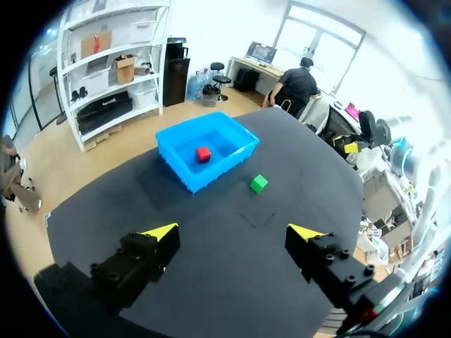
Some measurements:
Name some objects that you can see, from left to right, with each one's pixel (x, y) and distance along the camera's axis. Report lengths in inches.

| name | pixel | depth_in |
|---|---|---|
| white storage box | [142, 97] | 50.2 |
| black cabinet | [176, 70] | 56.3 |
| blue water bottle | [193, 89] | 73.1 |
| red cube | [203, 154] | 14.3 |
| black stool | [220, 79] | 76.2 |
| blue plastic bin | [229, 143] | 18.2 |
| black bag | [246, 80] | 99.4 |
| green cube | [258, 183] | 14.1 |
| computer monitor | [263, 53] | 84.5 |

